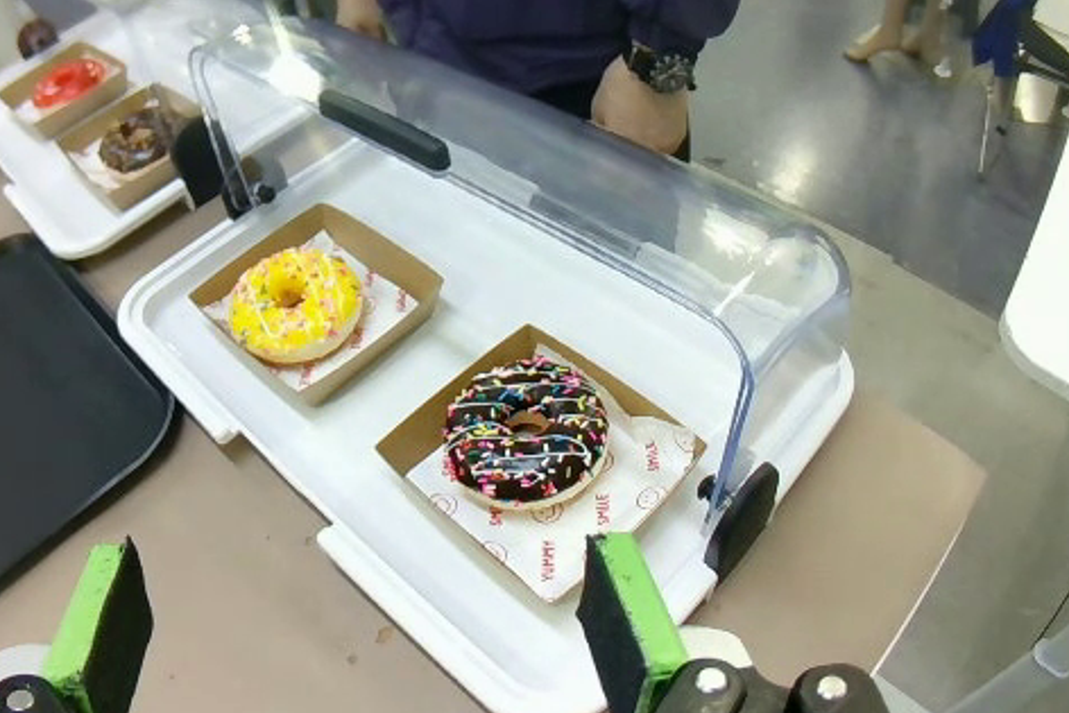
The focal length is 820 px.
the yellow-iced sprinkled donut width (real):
9.4 centimeters
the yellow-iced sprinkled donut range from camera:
56.6 centimeters
